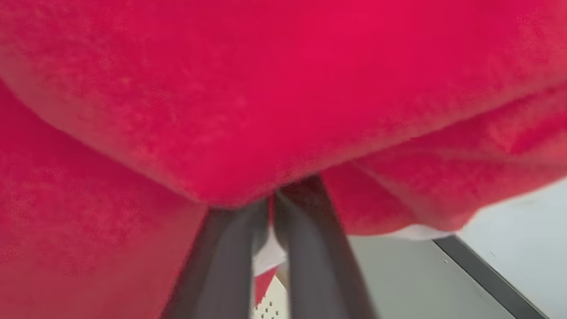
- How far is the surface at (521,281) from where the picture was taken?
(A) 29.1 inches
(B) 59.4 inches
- A
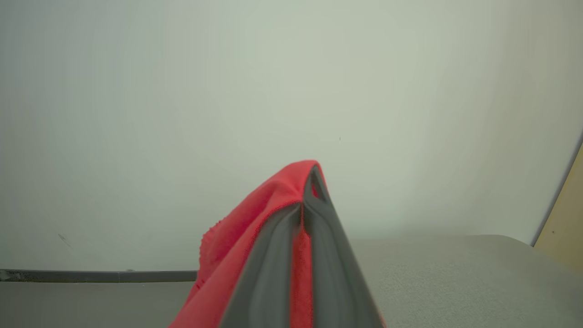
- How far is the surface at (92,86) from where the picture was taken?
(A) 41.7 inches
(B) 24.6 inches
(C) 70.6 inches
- B
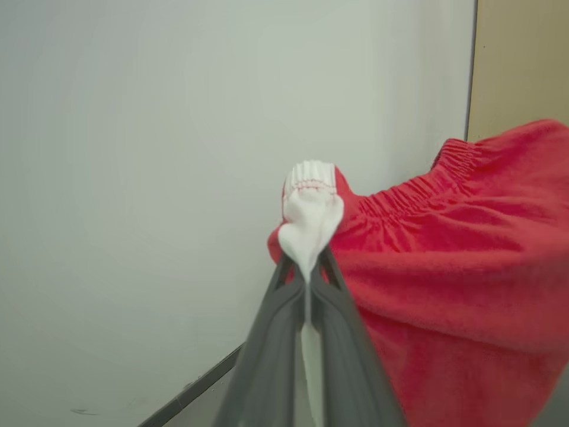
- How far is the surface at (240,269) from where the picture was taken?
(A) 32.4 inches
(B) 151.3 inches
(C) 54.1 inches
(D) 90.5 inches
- A
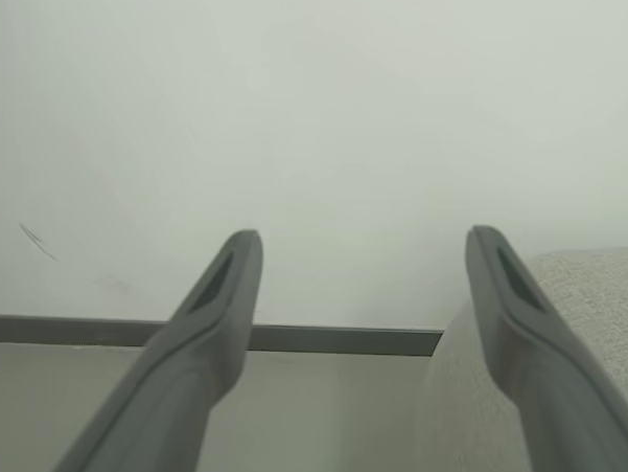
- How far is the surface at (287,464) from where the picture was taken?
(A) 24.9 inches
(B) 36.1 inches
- A
